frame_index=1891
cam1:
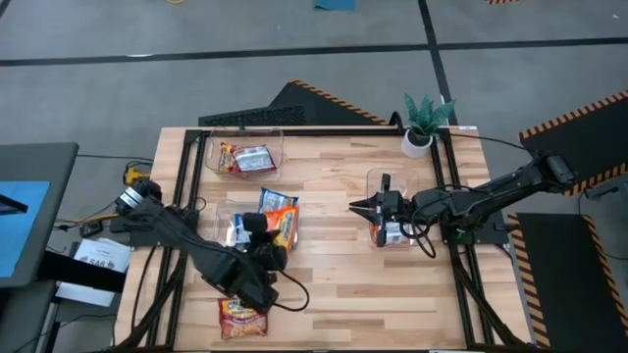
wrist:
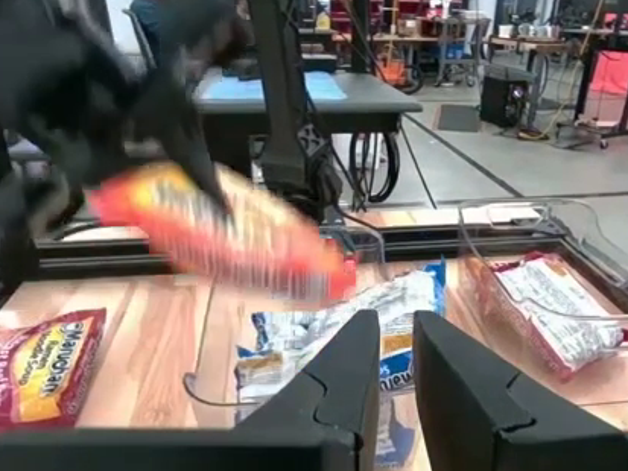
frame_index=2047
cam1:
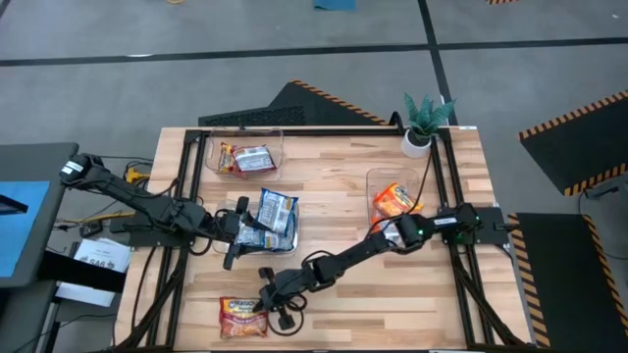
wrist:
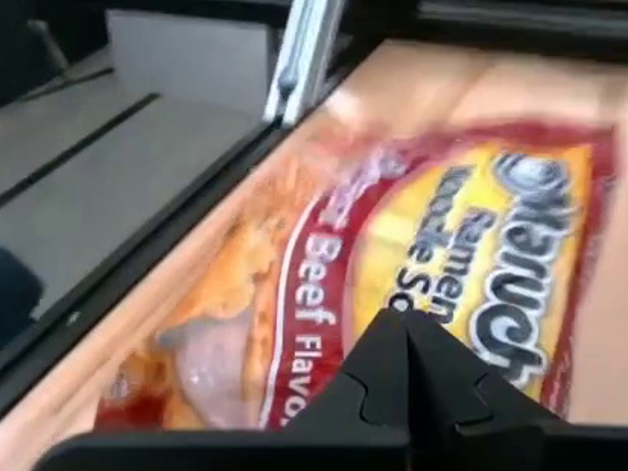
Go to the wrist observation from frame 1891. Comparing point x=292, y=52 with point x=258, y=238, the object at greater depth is point x=292, y=52.
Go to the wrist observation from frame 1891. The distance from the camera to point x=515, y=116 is 4.94 m.
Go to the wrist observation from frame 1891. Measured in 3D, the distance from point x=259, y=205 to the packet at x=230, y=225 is 0.02 m.
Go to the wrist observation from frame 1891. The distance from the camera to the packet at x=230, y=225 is 0.29 m.
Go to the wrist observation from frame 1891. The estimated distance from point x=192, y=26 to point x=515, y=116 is 5.25 m.
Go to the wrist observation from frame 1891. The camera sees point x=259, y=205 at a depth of 0.30 m.
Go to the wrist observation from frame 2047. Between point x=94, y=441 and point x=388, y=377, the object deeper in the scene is point x=388, y=377.
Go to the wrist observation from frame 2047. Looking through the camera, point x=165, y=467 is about 0.03 m away.
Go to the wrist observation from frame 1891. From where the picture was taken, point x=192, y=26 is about 0.28 m away.
